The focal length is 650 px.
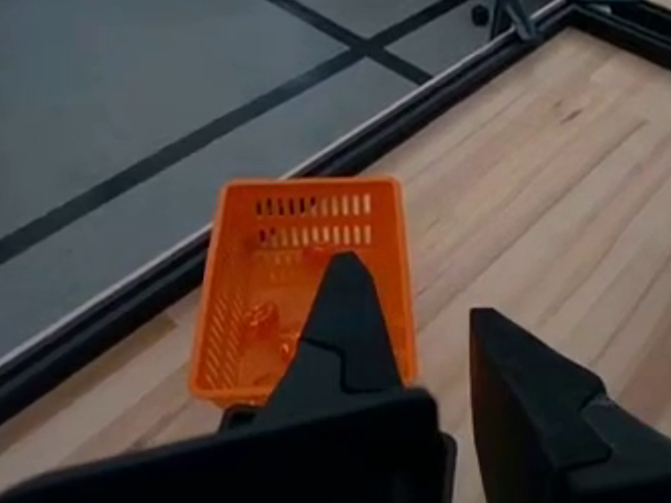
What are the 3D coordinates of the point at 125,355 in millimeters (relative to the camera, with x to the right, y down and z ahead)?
(-125, 63, 421)

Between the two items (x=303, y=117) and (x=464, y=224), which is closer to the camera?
(x=464, y=224)

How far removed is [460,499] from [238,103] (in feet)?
5.92

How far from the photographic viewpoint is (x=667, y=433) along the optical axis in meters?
0.36

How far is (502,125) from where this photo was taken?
1.807ft

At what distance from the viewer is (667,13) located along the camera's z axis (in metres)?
0.63

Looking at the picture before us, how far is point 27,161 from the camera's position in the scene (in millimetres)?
1877

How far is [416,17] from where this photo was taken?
2334mm

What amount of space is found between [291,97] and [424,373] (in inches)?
68.36

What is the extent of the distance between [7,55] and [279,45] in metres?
0.85

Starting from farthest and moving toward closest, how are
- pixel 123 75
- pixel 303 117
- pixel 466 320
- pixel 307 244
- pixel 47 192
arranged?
pixel 123 75 > pixel 303 117 > pixel 47 192 > pixel 307 244 > pixel 466 320

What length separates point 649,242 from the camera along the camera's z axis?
0.45 meters

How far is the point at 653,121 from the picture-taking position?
54.5 cm

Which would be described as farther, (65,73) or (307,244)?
(65,73)

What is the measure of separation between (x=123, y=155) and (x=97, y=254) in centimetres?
35.9

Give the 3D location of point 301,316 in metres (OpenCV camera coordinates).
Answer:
(-0.020, 0.042, 0.427)

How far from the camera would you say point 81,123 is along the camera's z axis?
1.98 meters

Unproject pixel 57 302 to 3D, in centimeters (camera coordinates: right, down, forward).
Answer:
(-60.3, 11.2, 154.5)

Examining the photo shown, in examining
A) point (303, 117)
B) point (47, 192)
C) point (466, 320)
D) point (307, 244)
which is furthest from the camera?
point (303, 117)

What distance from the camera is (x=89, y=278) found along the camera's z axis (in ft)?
5.20

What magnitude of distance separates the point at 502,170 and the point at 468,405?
0.21 meters

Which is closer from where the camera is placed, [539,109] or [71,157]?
[539,109]

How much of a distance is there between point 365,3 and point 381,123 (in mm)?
2052
